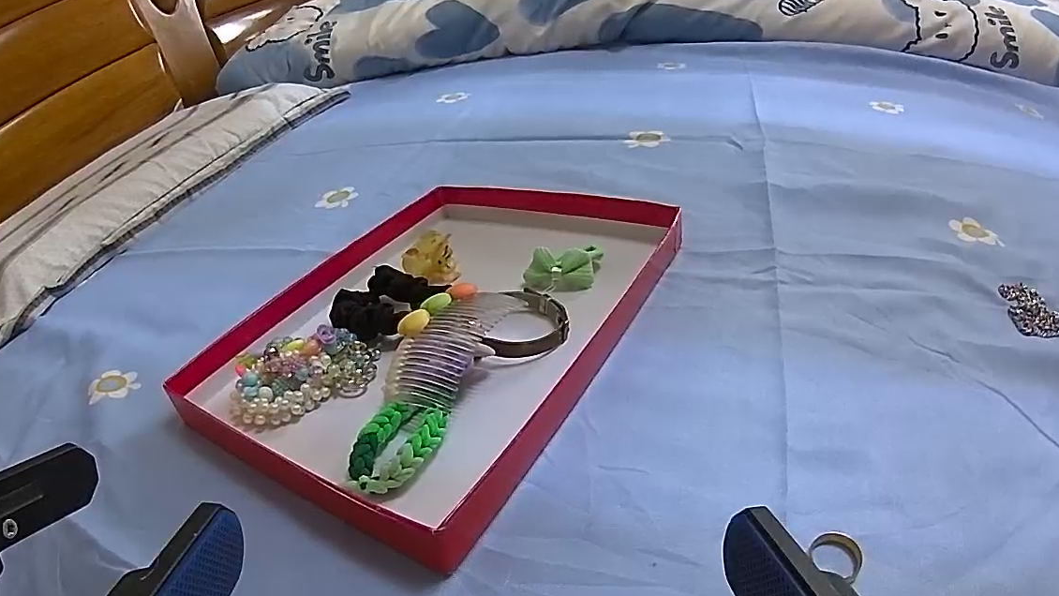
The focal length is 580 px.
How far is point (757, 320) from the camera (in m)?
0.303
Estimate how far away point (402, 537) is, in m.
0.208
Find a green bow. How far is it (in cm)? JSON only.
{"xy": [553, 271], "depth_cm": 36.0}
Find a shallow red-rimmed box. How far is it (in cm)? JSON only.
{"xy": [444, 542], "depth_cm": 19.9}
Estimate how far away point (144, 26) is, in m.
0.930
